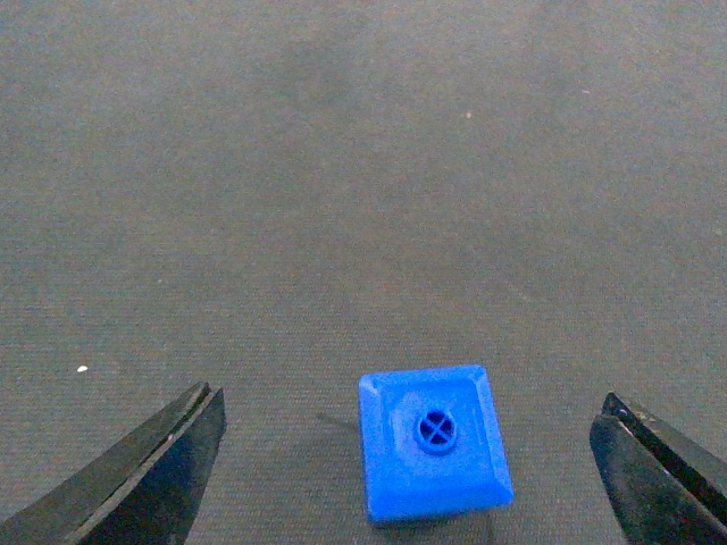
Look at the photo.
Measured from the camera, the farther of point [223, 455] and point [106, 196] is point [106, 196].
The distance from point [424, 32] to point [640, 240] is 10 inches.
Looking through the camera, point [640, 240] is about 11 inches away.
